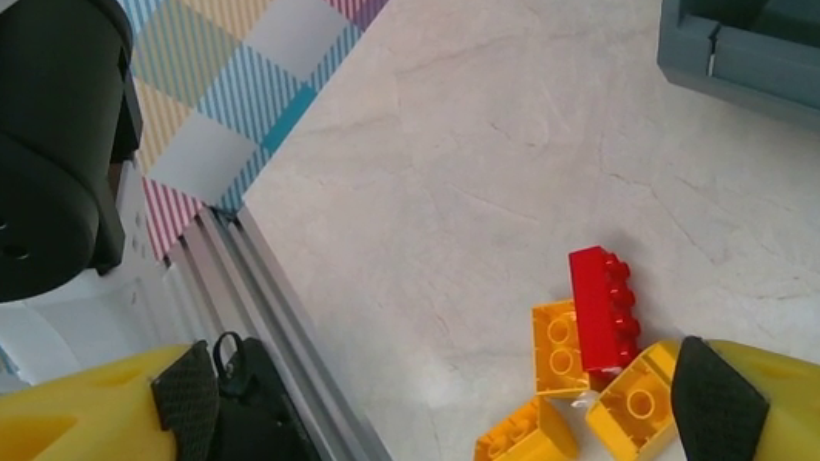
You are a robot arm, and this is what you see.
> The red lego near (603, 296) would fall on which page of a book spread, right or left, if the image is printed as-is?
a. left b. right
b. right
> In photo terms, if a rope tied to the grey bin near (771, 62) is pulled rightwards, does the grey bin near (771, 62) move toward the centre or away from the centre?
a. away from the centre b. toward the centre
a. away from the centre
